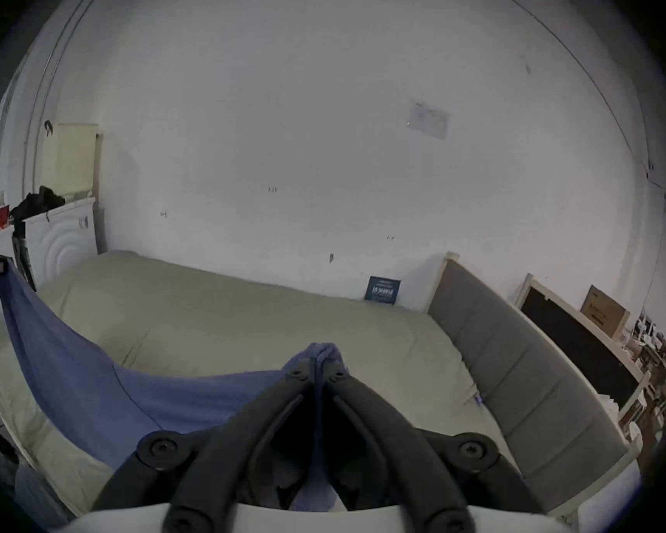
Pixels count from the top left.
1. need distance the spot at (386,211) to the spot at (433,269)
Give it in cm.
43 centimetres
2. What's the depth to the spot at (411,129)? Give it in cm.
88 centimetres.
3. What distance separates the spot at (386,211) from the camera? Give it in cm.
I'd say 102 centimetres.
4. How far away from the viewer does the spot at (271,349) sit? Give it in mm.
Its depth is about 668 millimetres.
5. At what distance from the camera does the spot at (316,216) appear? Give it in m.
1.02 metres.
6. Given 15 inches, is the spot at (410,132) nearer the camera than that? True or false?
False
